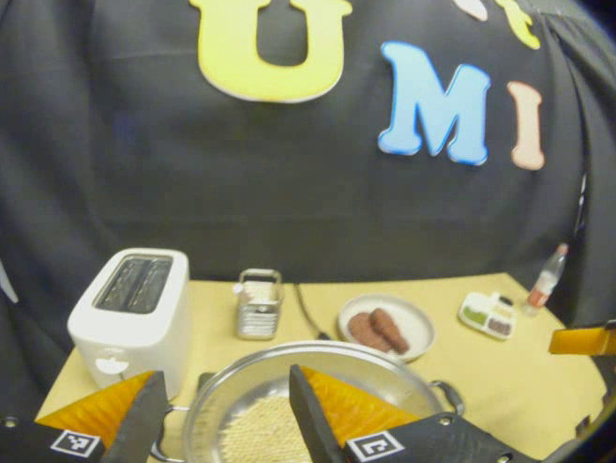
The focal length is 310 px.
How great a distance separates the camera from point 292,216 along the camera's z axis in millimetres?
690

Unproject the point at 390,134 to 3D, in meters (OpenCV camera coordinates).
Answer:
(0.208, -0.255, 0.667)

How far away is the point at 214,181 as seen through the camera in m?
0.611

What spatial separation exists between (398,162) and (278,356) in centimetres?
56.6

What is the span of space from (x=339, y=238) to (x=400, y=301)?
9.14 inches

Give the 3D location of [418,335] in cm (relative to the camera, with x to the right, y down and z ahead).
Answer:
(25.2, 24.7, 58.4)

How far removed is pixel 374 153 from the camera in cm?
67.4

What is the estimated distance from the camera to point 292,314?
24.41 inches

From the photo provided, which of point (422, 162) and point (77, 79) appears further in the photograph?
point (422, 162)

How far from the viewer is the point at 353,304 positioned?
0.649 meters

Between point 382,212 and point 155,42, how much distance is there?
2.273 ft

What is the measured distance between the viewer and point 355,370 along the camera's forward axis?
0.365 meters

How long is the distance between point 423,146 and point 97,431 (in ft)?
2.632

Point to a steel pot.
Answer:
(232, 406)

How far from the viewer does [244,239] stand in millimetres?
686

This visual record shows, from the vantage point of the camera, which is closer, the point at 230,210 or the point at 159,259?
the point at 159,259

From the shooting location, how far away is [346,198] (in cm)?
70.4
